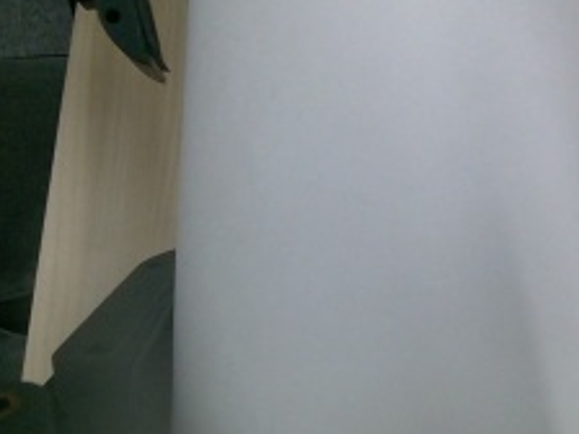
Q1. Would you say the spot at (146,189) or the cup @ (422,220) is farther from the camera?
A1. I think the spot at (146,189).

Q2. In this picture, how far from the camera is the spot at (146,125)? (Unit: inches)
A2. Approximately 11.3 in.

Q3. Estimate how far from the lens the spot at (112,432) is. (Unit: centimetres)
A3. Depth: 7.0 cm.

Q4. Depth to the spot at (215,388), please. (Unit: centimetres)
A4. It's roughly 6.7 cm from the lens.

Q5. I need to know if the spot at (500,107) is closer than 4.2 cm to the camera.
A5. no

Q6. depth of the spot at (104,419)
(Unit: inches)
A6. About 2.8 in.

